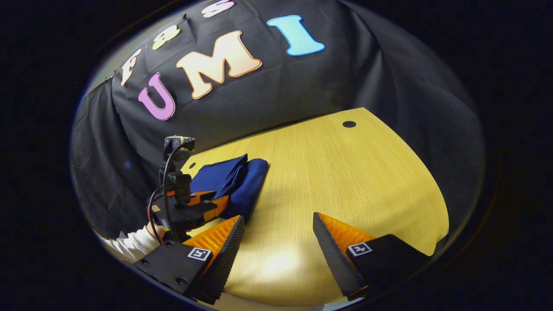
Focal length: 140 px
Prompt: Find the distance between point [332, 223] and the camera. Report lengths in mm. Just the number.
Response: 117

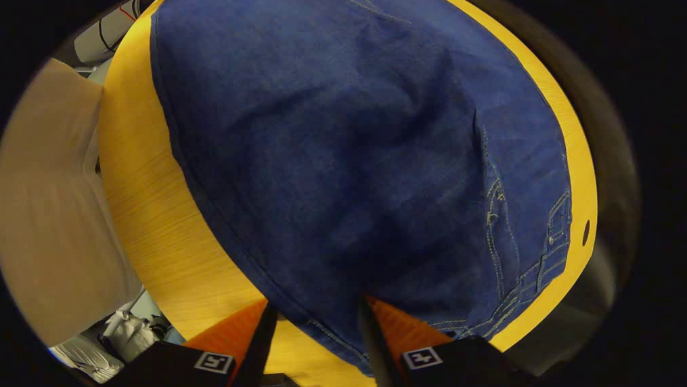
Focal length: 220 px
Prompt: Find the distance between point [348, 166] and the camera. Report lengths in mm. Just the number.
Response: 126

